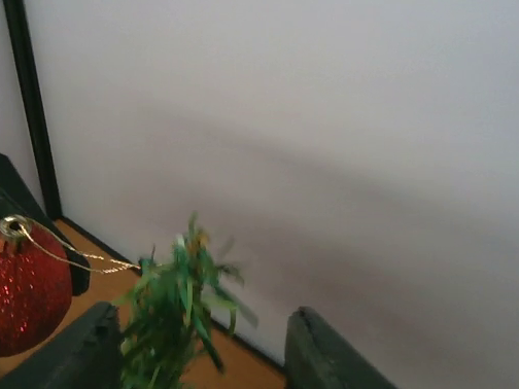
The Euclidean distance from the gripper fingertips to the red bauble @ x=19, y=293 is 6.9 centimetres.
